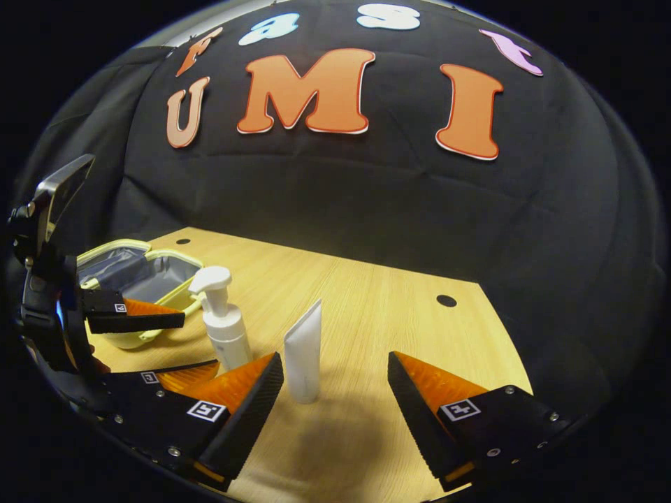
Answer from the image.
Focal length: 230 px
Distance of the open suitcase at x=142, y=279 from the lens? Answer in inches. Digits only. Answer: 14.4
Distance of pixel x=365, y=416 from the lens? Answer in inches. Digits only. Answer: 8.0
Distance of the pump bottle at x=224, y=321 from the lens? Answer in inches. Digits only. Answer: 6.9
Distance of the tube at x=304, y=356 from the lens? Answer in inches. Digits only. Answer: 7.0
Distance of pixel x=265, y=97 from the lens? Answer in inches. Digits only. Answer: 16.7
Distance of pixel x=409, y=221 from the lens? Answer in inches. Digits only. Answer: 20.3
